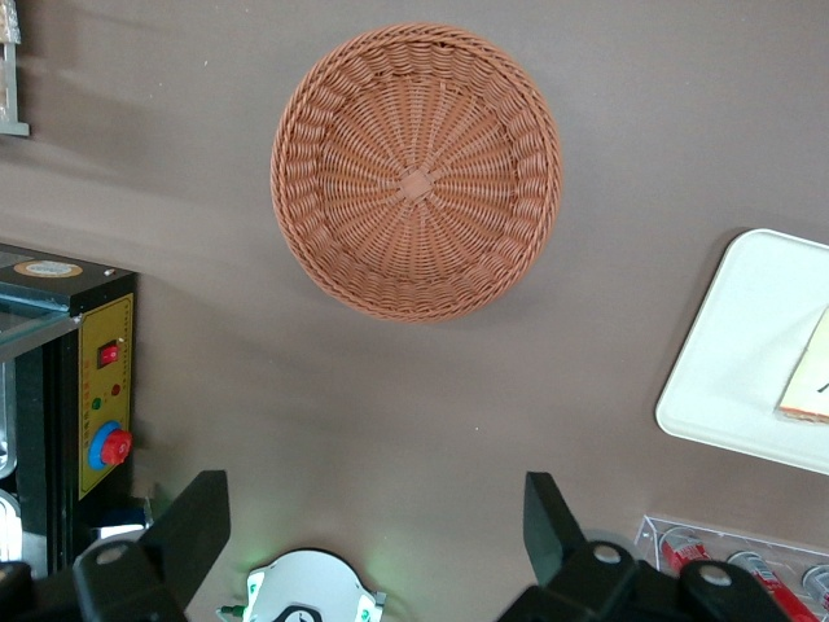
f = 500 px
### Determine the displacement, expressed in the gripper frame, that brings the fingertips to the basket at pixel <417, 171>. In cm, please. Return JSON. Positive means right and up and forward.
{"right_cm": 1.4, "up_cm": 14.5, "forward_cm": 40.9}

